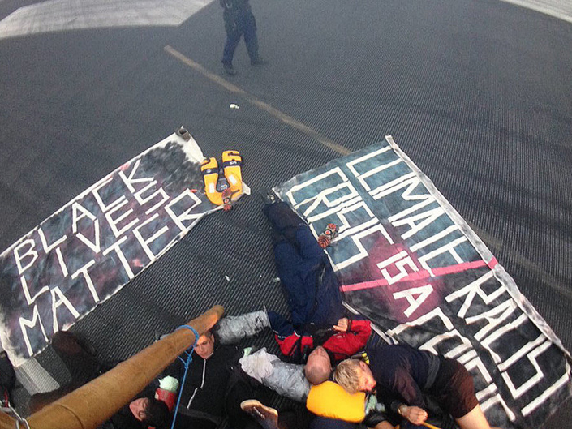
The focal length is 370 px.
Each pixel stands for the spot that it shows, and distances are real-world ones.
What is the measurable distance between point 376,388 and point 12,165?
2.76 metres

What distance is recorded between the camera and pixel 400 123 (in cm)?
256

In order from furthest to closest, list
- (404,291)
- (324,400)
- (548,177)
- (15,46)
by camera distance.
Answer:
(15,46), (548,177), (404,291), (324,400)

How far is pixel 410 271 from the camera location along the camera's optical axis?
1.97m

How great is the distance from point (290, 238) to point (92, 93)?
214 cm

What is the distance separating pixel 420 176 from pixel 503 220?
1.63ft

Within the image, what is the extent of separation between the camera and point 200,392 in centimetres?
167

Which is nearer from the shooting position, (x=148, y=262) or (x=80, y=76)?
(x=148, y=262)

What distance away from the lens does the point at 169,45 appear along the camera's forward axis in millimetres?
3217

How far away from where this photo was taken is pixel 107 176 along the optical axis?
2405 mm

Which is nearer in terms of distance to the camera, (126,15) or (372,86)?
(372,86)

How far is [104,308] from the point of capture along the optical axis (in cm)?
195

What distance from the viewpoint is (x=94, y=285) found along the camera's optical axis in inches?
79.2

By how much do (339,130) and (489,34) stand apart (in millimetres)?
1683

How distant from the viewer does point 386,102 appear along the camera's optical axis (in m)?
2.67

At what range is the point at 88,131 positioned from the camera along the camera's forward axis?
2663mm

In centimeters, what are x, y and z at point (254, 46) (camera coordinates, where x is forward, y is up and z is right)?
(286, 130, -25)

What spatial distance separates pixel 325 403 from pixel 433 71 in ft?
8.07

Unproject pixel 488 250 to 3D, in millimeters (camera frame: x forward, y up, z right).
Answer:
(2029, -187, 1055)

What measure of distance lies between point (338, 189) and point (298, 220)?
1.12 ft

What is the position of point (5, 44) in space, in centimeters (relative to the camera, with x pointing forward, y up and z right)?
(331, 161, -265)

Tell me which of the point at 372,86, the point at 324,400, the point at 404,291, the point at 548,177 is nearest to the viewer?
the point at 324,400

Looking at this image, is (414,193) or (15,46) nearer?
(414,193)
